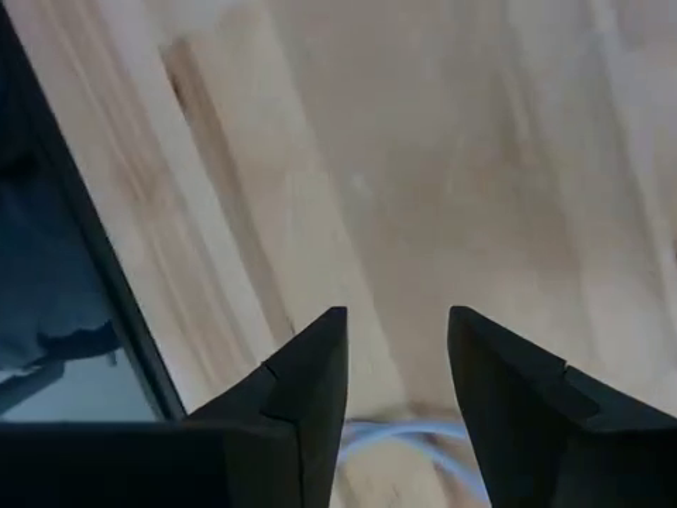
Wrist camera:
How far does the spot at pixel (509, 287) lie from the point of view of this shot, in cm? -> 14.9 centimetres.
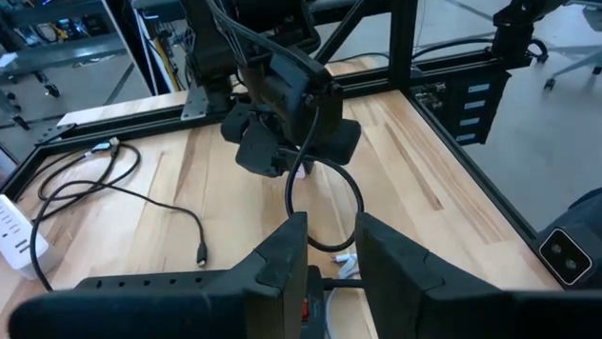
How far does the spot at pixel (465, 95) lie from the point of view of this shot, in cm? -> 65.4 centimetres.
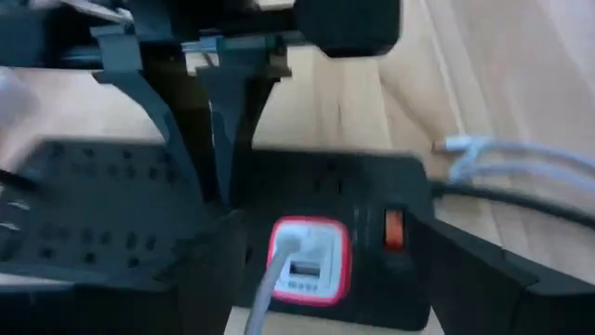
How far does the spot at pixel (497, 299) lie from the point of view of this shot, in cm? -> 6.3 centimetres.
